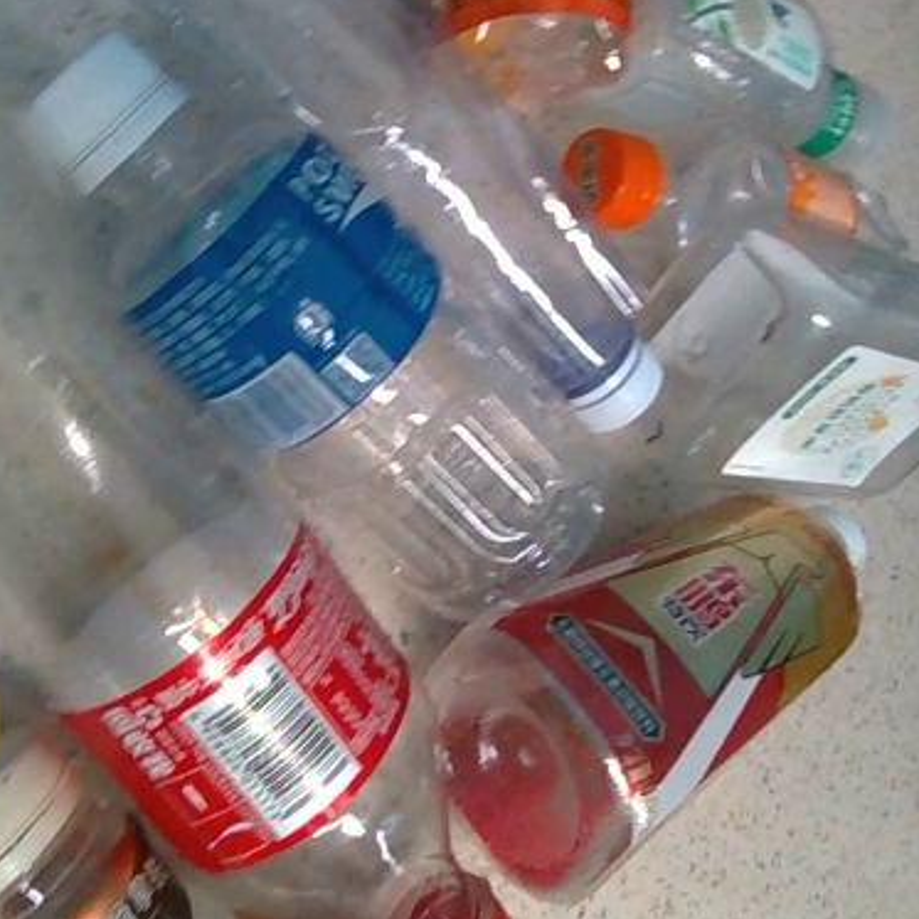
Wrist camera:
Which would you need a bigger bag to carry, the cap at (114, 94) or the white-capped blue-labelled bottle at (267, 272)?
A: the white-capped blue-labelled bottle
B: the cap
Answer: A
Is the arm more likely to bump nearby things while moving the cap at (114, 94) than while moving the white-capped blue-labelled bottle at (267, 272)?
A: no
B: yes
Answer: A
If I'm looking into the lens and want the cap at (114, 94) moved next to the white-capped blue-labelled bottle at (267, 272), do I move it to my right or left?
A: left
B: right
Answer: A
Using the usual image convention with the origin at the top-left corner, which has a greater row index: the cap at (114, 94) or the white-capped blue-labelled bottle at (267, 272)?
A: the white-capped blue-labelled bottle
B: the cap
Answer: A
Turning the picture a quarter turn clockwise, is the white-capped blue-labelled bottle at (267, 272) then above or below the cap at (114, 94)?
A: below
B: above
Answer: A
